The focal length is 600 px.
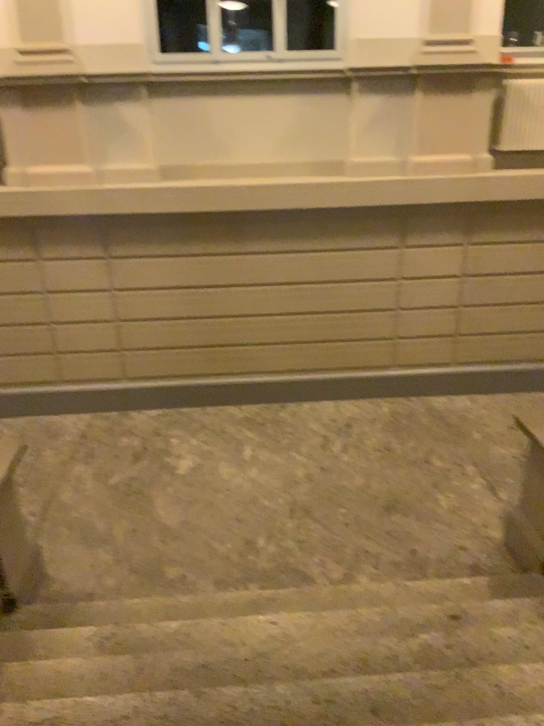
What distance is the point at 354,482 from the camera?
16.1ft

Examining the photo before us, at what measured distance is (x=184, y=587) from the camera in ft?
12.3

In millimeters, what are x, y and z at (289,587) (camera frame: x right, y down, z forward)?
(112, 1432, 3707)

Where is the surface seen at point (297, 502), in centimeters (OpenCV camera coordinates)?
(21, 115, 470)

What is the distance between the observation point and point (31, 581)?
3650mm

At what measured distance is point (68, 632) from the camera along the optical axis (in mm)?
3189

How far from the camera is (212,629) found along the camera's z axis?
321 cm

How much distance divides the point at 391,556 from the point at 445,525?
570 millimetres

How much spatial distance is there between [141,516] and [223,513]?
62 centimetres

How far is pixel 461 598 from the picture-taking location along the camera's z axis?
3.48 meters

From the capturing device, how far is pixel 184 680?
8.85ft

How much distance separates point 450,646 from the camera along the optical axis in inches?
112

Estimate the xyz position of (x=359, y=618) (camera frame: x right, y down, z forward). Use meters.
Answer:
(0.48, 1.41, 3.22)

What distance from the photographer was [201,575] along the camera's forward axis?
389 cm
